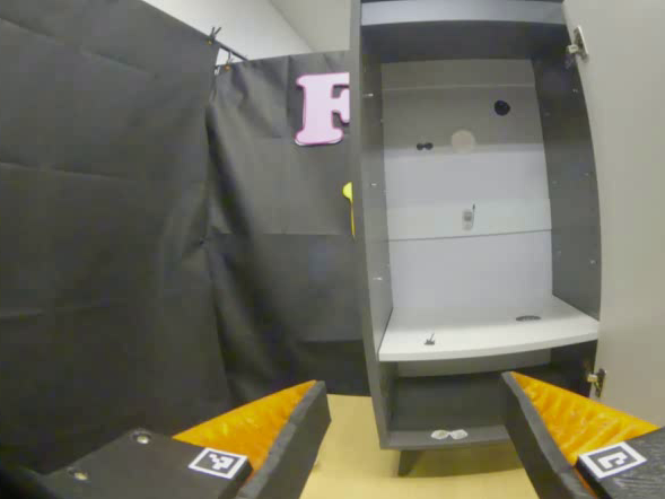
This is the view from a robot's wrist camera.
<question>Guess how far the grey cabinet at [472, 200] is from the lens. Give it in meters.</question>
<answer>Close to 0.70 m.</answer>
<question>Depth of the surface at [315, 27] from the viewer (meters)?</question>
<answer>The camera is 2.55 m from the surface at [315, 27].</answer>
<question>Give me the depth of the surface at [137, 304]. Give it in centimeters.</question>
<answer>Approximately 92 cm.</answer>
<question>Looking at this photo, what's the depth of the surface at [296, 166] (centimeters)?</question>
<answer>Roughly 117 cm.</answer>
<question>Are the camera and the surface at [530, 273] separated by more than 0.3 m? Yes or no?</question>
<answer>Yes.</answer>
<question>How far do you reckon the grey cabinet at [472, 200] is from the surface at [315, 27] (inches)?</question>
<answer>About 109 in.</answer>
